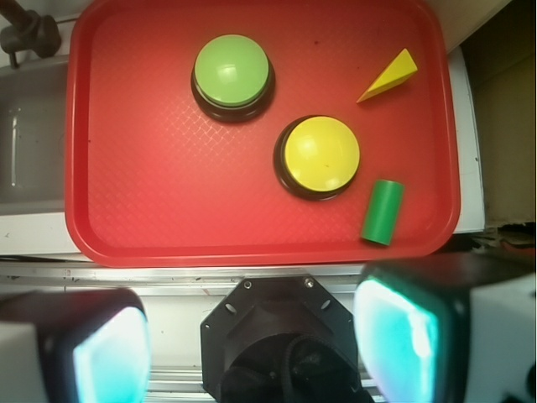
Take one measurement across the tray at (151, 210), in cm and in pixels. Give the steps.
Physical span ≈ 41.1 cm
Opposite edges: (67, 133), (455, 133)
Span in pixels = 455 − 67 = 388 px
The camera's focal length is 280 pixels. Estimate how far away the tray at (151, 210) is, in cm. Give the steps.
Distance = focal length × physical span ÷ span in pixels = 280 × 41.1 ÷ 388 = 29.7 cm
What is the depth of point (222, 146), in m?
0.291
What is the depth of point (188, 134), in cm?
29.0
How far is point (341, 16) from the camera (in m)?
0.300
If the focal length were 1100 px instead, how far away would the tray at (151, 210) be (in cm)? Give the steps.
Distance = focal length × physical span ÷ span in pixels = 1100 × 41.1 ÷ 388 = 116.5 cm
